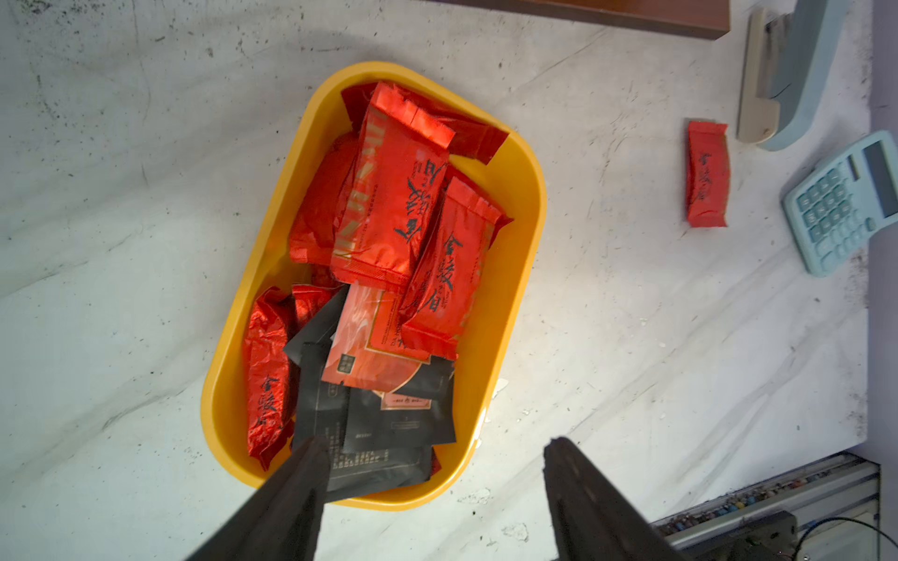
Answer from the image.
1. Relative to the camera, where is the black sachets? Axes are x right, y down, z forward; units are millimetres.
(-32, 87, 196)
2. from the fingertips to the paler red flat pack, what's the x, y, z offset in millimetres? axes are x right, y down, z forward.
(-42, -15, 94)
